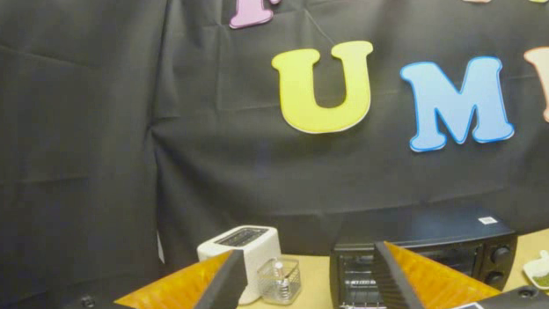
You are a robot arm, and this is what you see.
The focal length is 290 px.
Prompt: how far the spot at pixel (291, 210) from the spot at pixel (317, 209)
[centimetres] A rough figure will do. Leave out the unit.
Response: 9

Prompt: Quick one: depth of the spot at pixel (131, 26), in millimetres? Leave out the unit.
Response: 946

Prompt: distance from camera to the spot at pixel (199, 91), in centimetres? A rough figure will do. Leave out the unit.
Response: 105

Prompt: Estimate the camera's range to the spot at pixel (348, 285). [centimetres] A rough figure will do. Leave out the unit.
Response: 55

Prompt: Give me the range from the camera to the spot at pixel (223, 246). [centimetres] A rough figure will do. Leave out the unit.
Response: 64

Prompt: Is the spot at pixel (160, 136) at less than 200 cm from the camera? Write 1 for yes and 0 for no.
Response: 1

